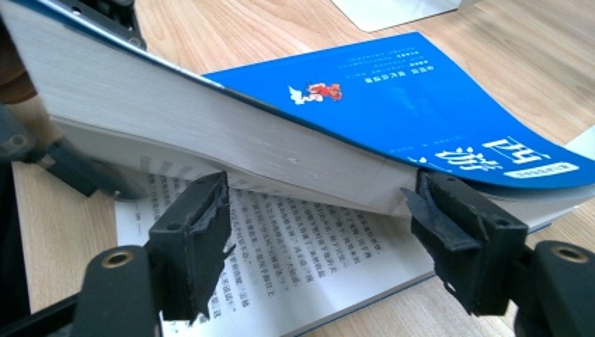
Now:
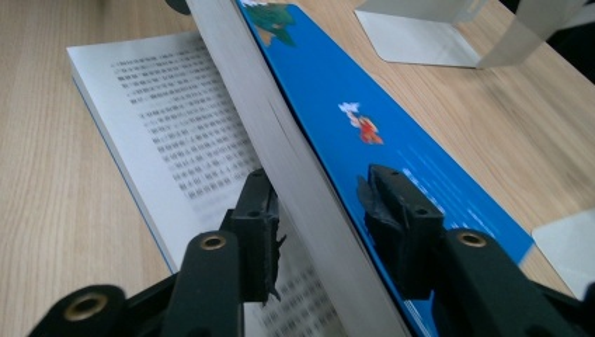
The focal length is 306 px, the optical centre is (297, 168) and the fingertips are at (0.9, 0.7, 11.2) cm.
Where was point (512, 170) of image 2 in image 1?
[521, 100]
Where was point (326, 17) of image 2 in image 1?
[299, 8]
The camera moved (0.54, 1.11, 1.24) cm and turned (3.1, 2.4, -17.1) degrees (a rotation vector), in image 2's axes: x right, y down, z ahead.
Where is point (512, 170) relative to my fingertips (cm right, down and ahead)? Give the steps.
Same point in image 1: (521, 100)
Lens distortion: small
With the camera's turn undone = (521, 100) rotated by (-3.1, -2.4, 17.1) degrees = (508, 183)
Disparity in y = 183 − 170 = 13 px
Pixels from centre = 183 − 168 = 15 px
Depth = (focal length × move down − pixels from centre × move ahead) / disparity = (306 × 1.11 − 15 × 1.24) / 13 = (339.66 − 18.6) / 13 = 321.06 / 13 = 24.7 cm
Right of the camera ≈ 17.6 cm
Down from the camera ≈ 0.2 cm
From the fingertips = (right, down, depth) − fingertips = (17.6, 0.2, 24.7) − (0.9, 0.7, 11.2) = (16.7, -0.5, 13.5) cm
Would the fingertips close on that exact spot? no
